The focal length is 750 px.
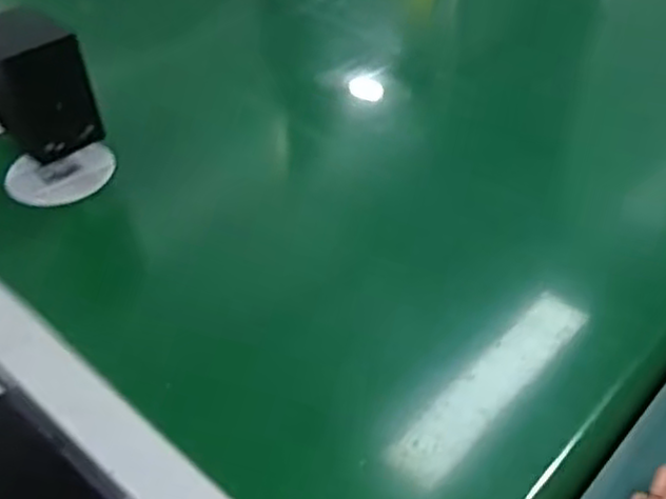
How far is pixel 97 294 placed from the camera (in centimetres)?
107.2

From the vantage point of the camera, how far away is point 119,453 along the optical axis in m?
0.542

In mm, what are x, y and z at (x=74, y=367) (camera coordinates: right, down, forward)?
(-184, 87, 590)

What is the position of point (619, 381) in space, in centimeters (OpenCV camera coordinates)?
(23.0, 10.6, 57.4)

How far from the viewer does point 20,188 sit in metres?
0.760

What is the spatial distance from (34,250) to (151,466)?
52.4cm

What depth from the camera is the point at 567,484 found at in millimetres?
523

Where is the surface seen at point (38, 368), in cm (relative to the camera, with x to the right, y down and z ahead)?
(-21.2, 8.8, 60.0)

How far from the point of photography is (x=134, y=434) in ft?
1.806

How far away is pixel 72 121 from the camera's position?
71.0cm

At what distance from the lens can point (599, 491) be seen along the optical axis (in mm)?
520

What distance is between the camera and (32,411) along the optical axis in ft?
2.019

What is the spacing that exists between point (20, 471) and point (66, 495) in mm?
43

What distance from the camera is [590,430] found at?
1.792 feet
